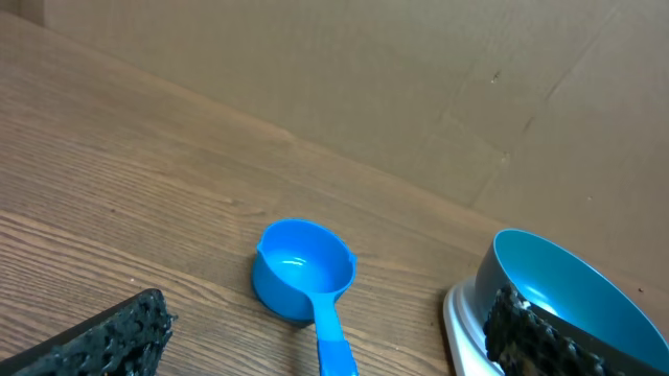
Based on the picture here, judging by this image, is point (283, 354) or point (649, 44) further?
point (649, 44)

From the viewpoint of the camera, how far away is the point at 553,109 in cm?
57.0

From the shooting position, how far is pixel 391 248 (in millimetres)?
440

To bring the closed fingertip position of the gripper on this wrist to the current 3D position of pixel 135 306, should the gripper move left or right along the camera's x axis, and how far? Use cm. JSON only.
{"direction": "left", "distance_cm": 4.7}

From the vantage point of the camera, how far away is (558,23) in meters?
0.512

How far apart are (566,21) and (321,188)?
0.449 m

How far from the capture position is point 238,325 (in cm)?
26.5

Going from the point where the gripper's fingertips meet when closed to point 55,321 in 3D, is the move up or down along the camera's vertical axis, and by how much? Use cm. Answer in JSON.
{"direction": "down", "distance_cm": 5.2}

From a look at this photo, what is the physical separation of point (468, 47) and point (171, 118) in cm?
46.3

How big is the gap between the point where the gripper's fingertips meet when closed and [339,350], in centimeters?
15.2

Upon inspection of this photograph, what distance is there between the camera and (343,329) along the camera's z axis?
303mm

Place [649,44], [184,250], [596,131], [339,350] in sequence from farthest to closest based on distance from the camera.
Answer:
1. [596,131]
2. [649,44]
3. [184,250]
4. [339,350]

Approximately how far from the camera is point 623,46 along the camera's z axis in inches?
20.50

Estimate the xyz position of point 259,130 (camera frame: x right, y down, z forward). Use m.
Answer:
(-0.126, -0.097, 0.564)

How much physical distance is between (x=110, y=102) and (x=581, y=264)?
24.06 inches

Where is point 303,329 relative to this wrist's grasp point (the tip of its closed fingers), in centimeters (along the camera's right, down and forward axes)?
(-2.6, 8.6, 19.1)

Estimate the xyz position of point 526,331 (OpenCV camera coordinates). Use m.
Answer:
(0.047, 0.035, 0.082)

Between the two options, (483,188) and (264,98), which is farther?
(483,188)

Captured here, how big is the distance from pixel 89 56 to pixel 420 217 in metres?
0.583

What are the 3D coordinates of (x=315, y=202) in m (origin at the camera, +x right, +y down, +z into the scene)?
(-0.028, 0.018, 0.453)

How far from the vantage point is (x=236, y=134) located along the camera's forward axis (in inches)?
20.41

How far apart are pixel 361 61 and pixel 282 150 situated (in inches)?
7.65

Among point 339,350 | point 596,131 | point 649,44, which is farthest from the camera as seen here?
point 596,131

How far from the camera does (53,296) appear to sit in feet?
0.749

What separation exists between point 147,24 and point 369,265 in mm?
516

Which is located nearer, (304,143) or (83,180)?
(83,180)

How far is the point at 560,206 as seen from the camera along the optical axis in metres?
0.652
